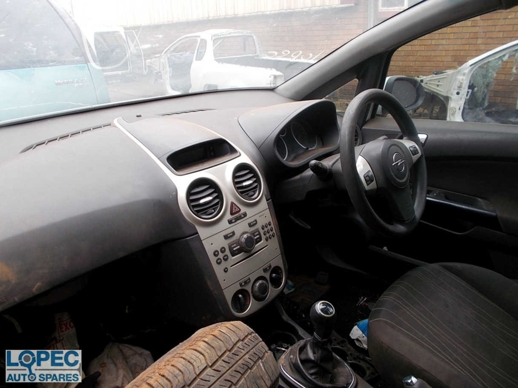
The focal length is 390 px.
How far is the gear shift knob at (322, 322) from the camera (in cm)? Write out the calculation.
Endpoints: (322, 300), (322, 340)
Actual span: about 8.0 cm
Span in the image = 340 - 300 = 40 px
Depth = focal length * actual span / span in the image = 390 * 8.0 / 40 = 78.0 cm
